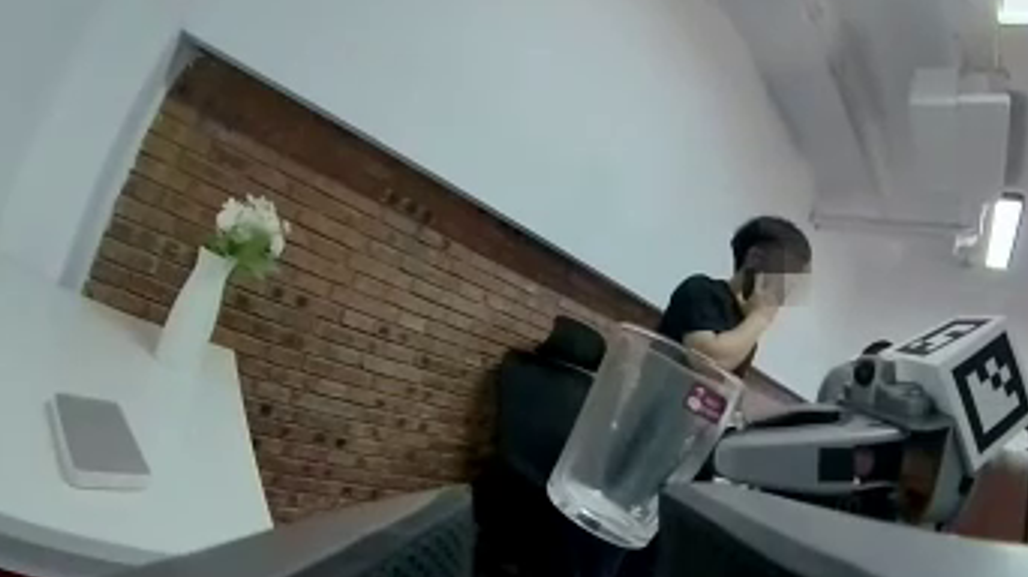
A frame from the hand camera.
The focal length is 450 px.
- Would you mind estimating how wide the cup at x=656, y=413 is? Answer in millimetres.
- Something like 63 mm.
